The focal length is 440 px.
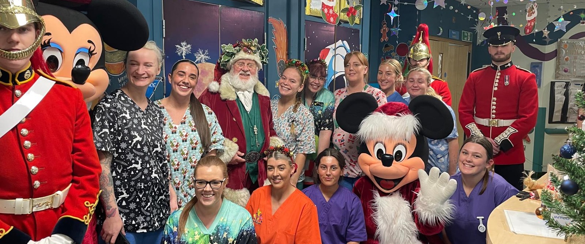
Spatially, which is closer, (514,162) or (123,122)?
(123,122)

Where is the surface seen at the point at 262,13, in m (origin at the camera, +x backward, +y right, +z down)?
(-4.20, -0.28, -1.03)

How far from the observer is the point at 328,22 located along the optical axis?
518 cm

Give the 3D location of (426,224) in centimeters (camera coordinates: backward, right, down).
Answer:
(-258, 79, 60)

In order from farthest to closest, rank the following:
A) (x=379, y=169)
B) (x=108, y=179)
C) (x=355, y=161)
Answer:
(x=355, y=161)
(x=379, y=169)
(x=108, y=179)

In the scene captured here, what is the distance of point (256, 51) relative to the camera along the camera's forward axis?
3.13 metres

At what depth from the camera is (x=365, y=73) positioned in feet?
11.2

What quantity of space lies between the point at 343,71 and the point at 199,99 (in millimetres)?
2889

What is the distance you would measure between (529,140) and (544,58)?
453cm

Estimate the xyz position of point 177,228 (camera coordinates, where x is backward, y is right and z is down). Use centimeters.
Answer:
(-205, -54, 50)

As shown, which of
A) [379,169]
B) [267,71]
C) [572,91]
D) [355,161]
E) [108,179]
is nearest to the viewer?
[108,179]

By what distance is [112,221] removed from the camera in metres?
2.07

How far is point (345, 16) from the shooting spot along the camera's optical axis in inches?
212

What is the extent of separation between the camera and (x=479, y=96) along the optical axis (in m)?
3.81

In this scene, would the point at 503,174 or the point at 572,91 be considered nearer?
the point at 503,174

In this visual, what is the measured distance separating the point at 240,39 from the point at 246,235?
89.4 inches

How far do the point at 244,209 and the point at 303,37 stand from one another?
3038 mm

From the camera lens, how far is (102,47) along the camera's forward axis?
224 cm

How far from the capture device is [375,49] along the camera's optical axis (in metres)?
7.81

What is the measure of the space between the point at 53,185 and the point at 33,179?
2.8 inches

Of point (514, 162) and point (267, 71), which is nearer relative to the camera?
point (514, 162)

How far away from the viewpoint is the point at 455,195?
8.72 feet

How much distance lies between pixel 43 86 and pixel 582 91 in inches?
74.4
